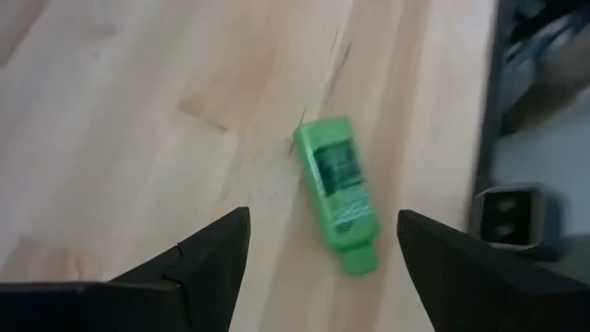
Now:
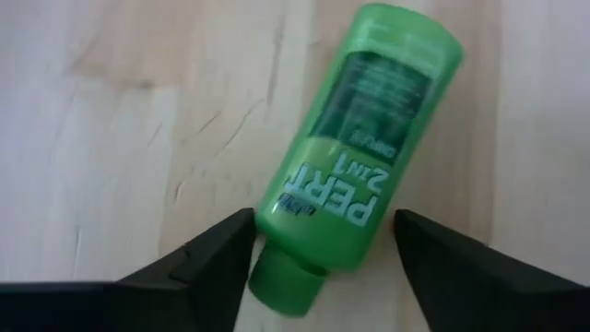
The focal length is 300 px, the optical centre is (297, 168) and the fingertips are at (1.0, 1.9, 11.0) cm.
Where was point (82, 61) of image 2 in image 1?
[189, 105]
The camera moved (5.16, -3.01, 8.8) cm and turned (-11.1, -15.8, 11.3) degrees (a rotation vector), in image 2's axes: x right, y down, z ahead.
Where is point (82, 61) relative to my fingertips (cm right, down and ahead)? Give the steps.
Match in image 1: (189, 105)
Lens distortion: small
Corrected for the turn = (189, 105) rotated by (11.1, 15.8, -11.3) degrees = (257, 62)
Parallax in x = 257 - 82 = 175 px
Pixels from centre = 257 - 297 = -40 px
Depth = (focal length * move right - pixels from centre * move ahead) / parallax = (300 * 5.16 - (-40) * 8.8) / 175 = (1548 - (-352)) / 175 = 1900 / 175 = 10.9 cm
Right of the camera = (x - centre x) * depth / focal length = (82 - 297) * 10.9 / 300 = -7.8 cm
Down from the camera = (y - centre y) * depth / focal length = (61 - 168) * 10.9 / 300 = -3.9 cm
Offset = (right, down, depth) - fingertips = (-7.8, -3.9, 10.9) - (1.0, 1.9, 11.0) = (-8.8, -5.8, -0.1) cm
Between the fingers? no
